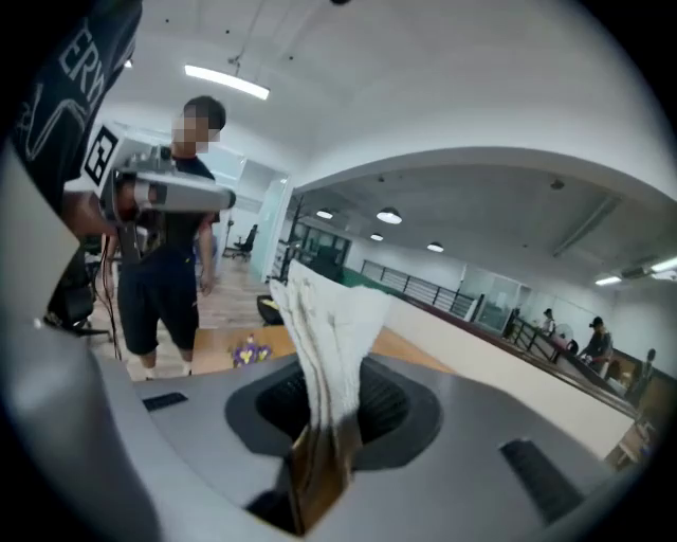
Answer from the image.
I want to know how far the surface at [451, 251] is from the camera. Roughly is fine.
17 feet
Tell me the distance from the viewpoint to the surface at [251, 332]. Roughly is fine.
2 feet
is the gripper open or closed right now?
closed on a pale cloth
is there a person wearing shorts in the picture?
yes, someone in dark shorts is standing on the left.
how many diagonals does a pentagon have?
a pentagon has five diagonals.
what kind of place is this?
it looks like a large indoor workspace with white walls and ceiling lights.
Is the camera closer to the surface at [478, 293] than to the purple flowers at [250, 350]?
no
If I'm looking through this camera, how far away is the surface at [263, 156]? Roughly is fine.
8 feet
